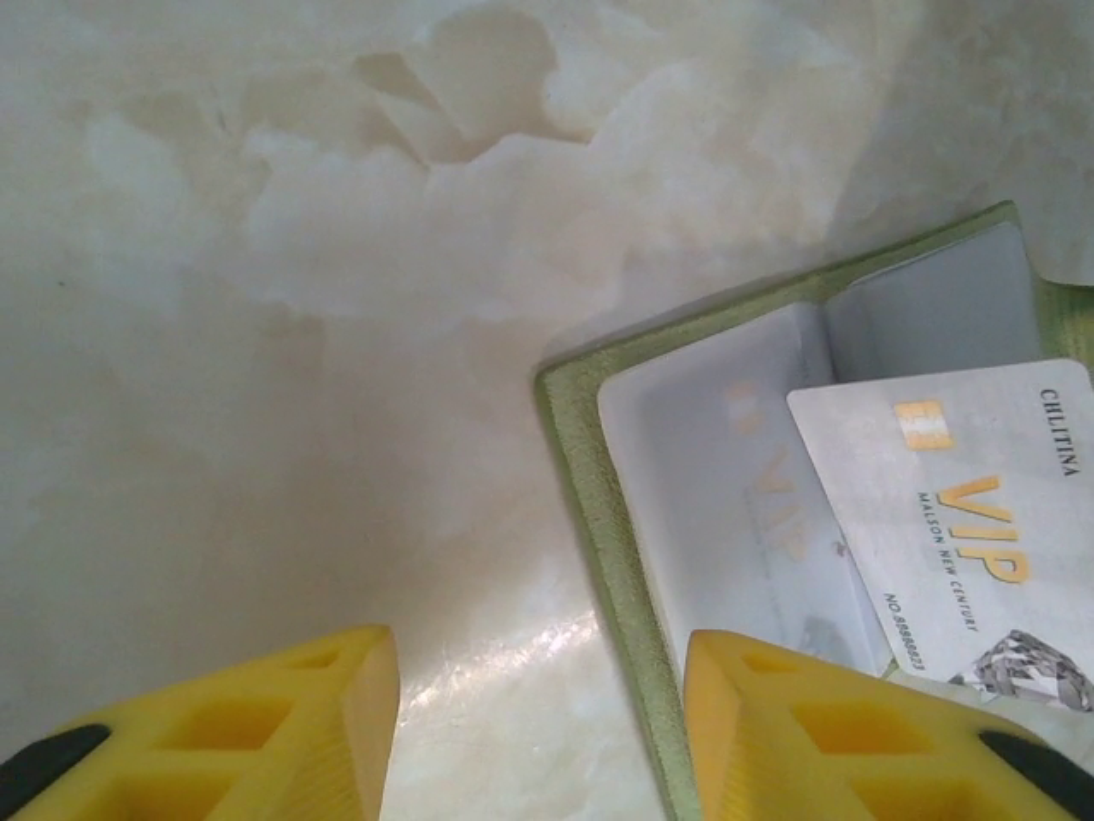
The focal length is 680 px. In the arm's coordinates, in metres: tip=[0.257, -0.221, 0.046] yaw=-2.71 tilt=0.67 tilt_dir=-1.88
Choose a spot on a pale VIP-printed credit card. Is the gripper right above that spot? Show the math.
Pale VIP-printed credit card: at (958, 512)
Where the gripper would land: (455, 607)
Gap right in the picture ≈ 0.092 m
Gap up in the picture ≈ 0.017 m
Picture right, in the arm's axes = (cos(yaw), sin(yaw)) = (cos(-2.71), sin(-2.71)) = (-0.908, -0.418)
Picture up, in the arm's axes = (-sin(yaw), cos(yaw)) = (0.418, -0.908)
Move = gap right · picture right + gap up · picture up = 0.092 · (-0.908, -0.418) + 0.017 · (0.418, -0.908) = (-0.076, -0.054) m
Goal = tip + move = (0.257, -0.221) + (-0.076, -0.054) = (0.181, -0.275) m
Distance to move = √((-0.076)² + (-0.054)²) = 0.093 m
Lined up (within 0.02 m)? 0.093 ≥ 0.02, so no
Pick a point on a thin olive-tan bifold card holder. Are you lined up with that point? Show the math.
Thin olive-tan bifold card holder: at (684, 445)
Where the gripper would land: (455, 607)
Gap right in the picture ≈ 0.047 m
Gap up in the picture ≈ 0.030 m
Picture right, in the arm's axes = (cos(yaw), sin(yaw)) = (cos(-2.71), sin(-2.71)) = (-0.908, -0.418)
Picture up, in the arm's axes = (-sin(yaw), cos(yaw)) = (0.418, -0.908)
Move = gap right · picture right + gap up · picture up = 0.047 · (-0.908, -0.418) + 0.030 · (0.418, -0.908) = (-0.030, -0.047) m
Goal = tip + move = (0.257, -0.221) + (-0.030, -0.047) = (0.227, -0.268) m
Distance to move = √((-0.030)² + (-0.047)²) = 0.056 m
Lined up (within 0.02 m)? 0.056 ≥ 0.02, so no
